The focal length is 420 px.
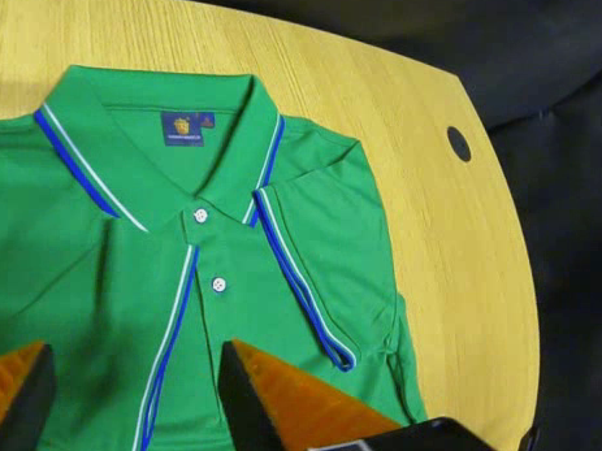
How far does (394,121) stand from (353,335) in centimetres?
25.9

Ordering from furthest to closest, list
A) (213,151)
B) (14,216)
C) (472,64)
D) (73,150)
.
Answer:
(472,64) > (213,151) > (73,150) > (14,216)

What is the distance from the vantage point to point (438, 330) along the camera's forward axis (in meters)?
0.354

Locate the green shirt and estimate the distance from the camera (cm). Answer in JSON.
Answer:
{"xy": [154, 307], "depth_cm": 20.0}

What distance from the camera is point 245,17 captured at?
341mm

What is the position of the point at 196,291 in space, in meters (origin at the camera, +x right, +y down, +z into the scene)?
(-0.056, 0.042, 0.223)

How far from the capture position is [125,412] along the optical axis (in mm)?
172

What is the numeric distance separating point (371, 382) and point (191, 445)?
138 mm

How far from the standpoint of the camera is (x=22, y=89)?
0.626 ft

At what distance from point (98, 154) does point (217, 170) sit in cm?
7.6

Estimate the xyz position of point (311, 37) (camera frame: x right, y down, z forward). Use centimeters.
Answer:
(2.4, -21.6, 39.3)

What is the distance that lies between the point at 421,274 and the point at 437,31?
1.180 feet

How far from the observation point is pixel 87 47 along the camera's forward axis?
0.745 feet

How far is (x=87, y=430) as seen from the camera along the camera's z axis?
15.9 cm

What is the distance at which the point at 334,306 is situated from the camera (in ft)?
0.899

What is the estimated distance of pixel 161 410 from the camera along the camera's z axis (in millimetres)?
188

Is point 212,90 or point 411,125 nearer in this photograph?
point 212,90

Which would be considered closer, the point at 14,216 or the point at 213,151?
the point at 14,216
